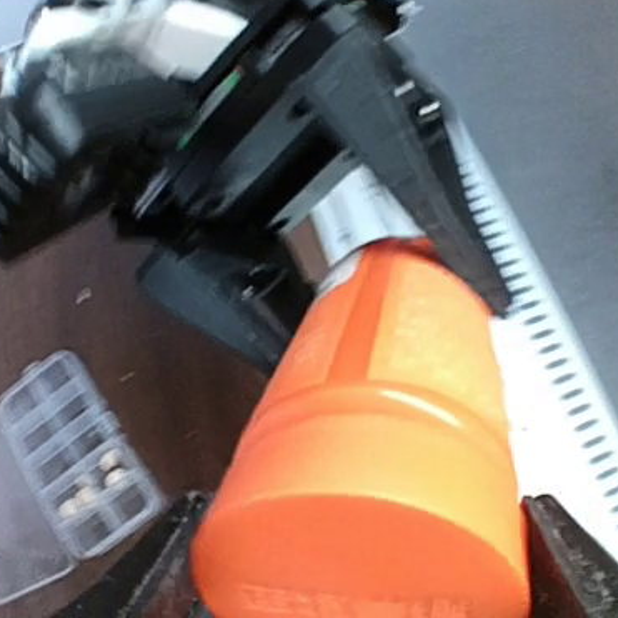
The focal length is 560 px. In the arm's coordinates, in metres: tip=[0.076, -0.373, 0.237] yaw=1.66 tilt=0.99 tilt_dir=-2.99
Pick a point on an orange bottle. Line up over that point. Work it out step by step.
Orange bottle: pixel (368, 497)
Where the gripper would land: (369, 526)
Gap right in the picture ≈ 0.003 m
Gap up in the picture ≈ 0.002 m
Picture right, in the arm's axes = (cos(yaw), sin(yaw)) = (cos(1.66), sin(1.66)) = (-0.089, 0.996)
Picture up, in the arm's axes = (-sin(yaw), cos(yaw)) = (-0.996, -0.089)
Move = gap right × picture right + gap up × picture up = 0.003 × (-0.089, 0.996) + 0.002 × (-0.996, -0.089) = (-0.002, 0.003) m
Target = tip + move = (0.076, -0.373) + (-0.002, 0.003) = (0.074, -0.370) m
Length of the move = √((-0.002)² + 0.003²) = 0.004 m
Lined up already (within 0.02 m)? 0.004 < 0.02, so yes
